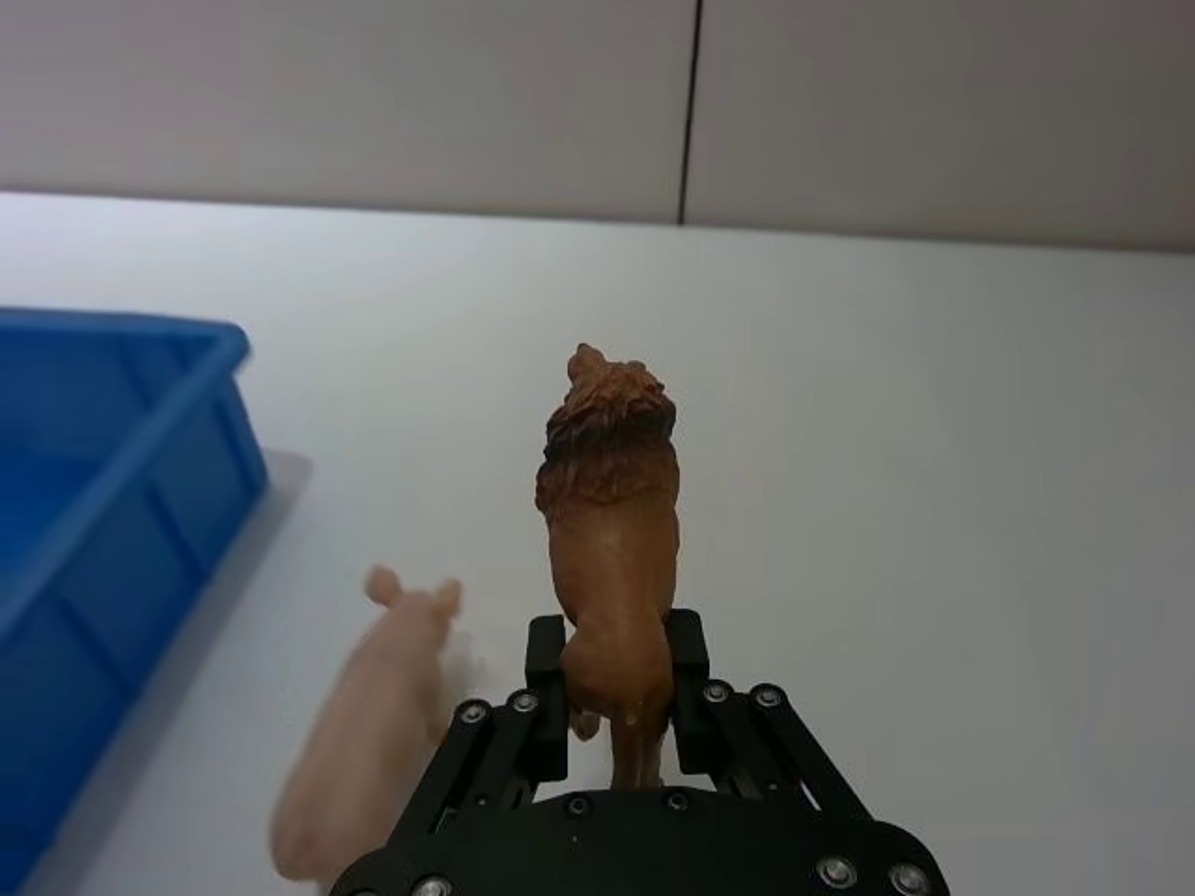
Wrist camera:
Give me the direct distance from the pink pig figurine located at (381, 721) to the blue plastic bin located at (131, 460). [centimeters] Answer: 11.8 cm.
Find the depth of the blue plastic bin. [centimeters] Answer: 22.5 cm.
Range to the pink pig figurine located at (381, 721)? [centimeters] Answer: 18.5 cm.
